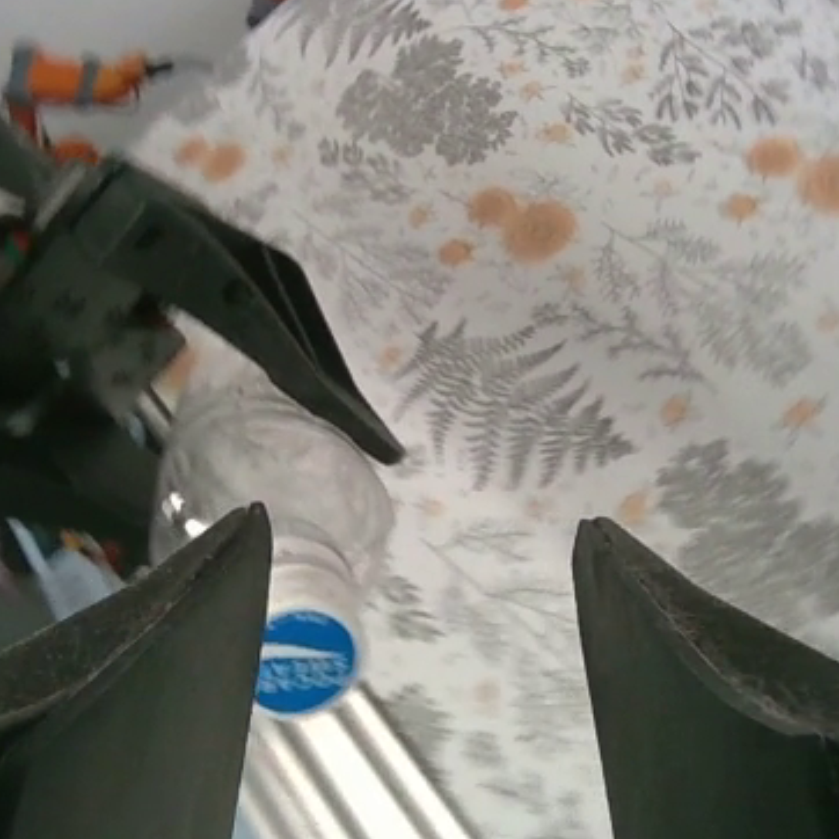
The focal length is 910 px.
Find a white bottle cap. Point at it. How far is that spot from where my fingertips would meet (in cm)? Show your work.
Where the fingertips would meet: at (420, 531), depth ~ 14.9 cm
White bottle cap: at (316, 601), depth ~ 19.0 cm
Forward = object depth - fingertip depth = 19.0 - 14.9 = 4.1 cm
Right of the fingertips ~ -2.2 cm
Down from the fingertips ~ 2.0 cm
Straight-line distance = sqrt(forward**2 + right**2 + down**2) = sqrt(4.1**2 + (-2.2)**2 + 2.0**2) = 5.1 cm
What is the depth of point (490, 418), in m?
0.53
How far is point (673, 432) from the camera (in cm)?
48.2
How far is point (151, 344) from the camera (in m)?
0.29
